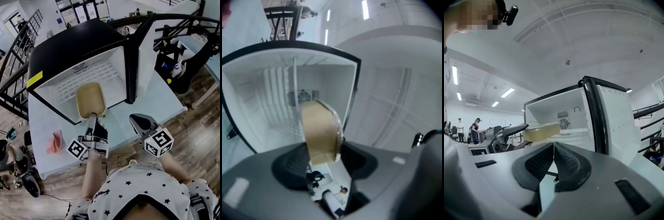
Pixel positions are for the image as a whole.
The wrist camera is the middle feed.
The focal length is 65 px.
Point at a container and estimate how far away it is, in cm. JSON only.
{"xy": [320, 131], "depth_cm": 7.9}
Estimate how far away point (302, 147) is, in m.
0.069
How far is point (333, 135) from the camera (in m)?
0.082
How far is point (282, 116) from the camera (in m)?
0.354
